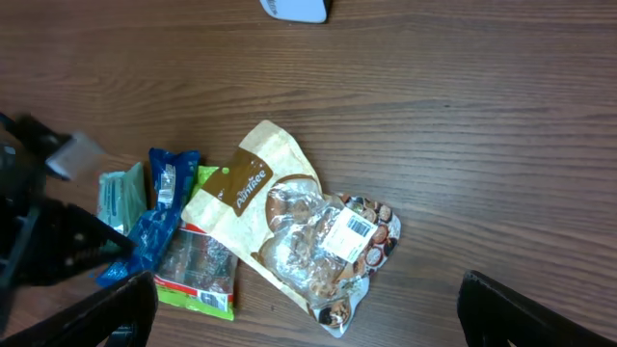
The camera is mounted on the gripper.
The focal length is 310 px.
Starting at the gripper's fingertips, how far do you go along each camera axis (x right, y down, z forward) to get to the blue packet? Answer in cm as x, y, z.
(-17.3, -4.1, 31.9)

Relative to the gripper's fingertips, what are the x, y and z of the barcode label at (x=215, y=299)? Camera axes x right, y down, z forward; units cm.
(-10.7, 11.6, 27.5)

